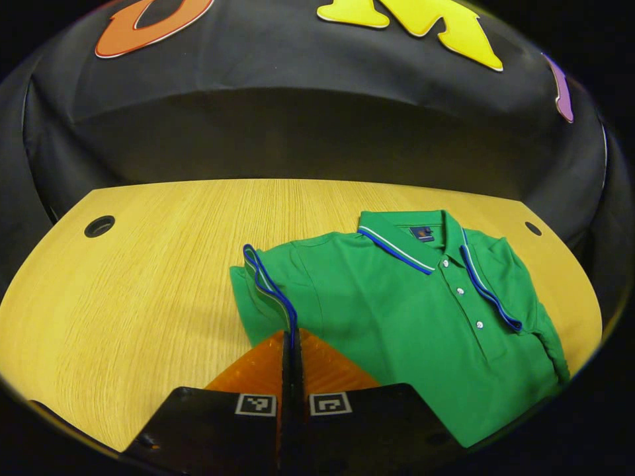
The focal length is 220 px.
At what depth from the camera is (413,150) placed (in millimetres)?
272

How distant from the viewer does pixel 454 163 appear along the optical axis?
11.64 inches

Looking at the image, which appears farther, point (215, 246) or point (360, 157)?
point (360, 157)

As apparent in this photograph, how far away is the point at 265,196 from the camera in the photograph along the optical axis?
26.5 centimetres

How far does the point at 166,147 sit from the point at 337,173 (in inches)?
9.69

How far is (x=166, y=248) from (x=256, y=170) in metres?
0.16

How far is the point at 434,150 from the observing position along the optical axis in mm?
275

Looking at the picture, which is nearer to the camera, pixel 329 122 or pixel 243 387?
pixel 243 387

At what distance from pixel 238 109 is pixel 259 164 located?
9.0 centimetres

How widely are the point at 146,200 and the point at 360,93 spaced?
1.116 ft

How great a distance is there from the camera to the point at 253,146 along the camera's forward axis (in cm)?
23.8

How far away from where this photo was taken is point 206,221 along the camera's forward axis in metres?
0.22

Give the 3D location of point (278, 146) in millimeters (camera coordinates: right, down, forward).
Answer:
(-46, -134, 245)

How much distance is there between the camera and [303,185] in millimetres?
294

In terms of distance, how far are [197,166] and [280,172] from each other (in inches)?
4.66

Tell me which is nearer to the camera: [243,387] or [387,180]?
[243,387]

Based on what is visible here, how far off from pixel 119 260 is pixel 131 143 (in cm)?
19.2

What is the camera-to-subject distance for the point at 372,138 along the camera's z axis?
0.829ft

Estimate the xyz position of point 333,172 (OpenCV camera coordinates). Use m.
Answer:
(0.025, -0.106, 0.290)

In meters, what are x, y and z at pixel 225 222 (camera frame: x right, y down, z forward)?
(-0.102, -0.020, 0.220)

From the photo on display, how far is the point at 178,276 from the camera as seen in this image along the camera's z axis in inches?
6.28
